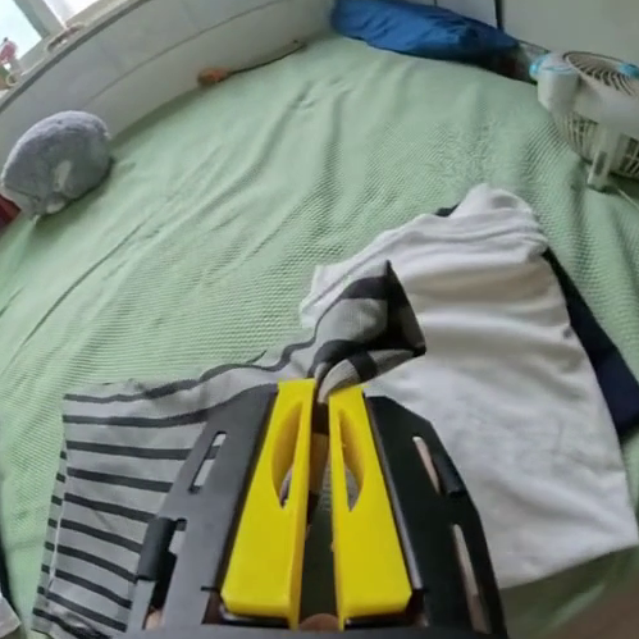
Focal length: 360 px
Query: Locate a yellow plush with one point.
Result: The camera can't see the yellow plush from here.
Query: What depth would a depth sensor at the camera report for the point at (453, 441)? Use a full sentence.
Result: Along the camera's viewing axis, the point at (453, 441) is 277 mm out.
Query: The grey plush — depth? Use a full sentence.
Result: The depth of the grey plush is 915 mm.
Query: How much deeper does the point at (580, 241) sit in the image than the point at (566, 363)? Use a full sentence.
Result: The extra depth of the point at (580, 241) over the point at (566, 363) is 99 mm.
